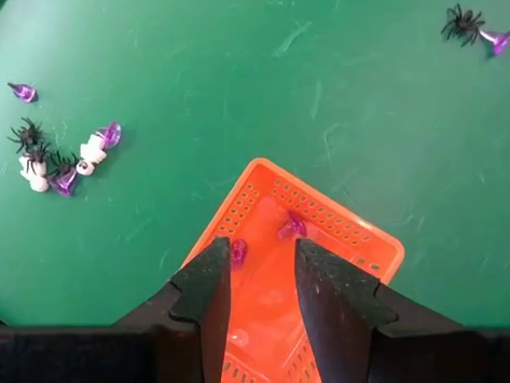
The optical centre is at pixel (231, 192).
**What move, in centimetres along the camera axes (x right, y down, z forward), would bring the gripper's fingertips exactly to the small purple trinket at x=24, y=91?**
(-20.3, -11.3, 21.3)

**Where in 3D space is the tiny black plastic spider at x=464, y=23, relative to the camera? Use the camera axes x right, y down, z forward and give the answer in centimetres.**
(18.8, -13.7, 28.0)

